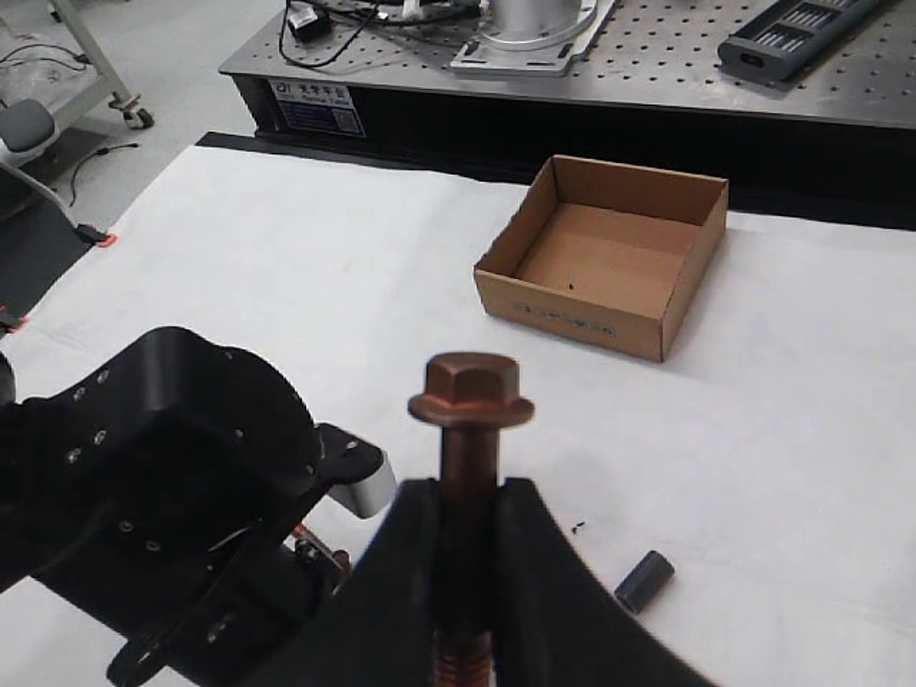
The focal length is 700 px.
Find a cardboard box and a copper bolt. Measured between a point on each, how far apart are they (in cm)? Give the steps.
Cardboard box: at (598, 261), depth ≈ 57.9 cm
Copper bolt: at (473, 400), depth ≈ 10.2 cm
Gap in the image plane ≈ 12.2 cm
Depth gap = 57.9 − 10.2 = 47.7 cm
Distance = √(gap in the image plane² + depth gap²) = √(12.2² + 47.7²) = 49.2 cm
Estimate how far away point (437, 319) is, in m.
0.58
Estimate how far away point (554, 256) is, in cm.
59.3
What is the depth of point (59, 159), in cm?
225.5
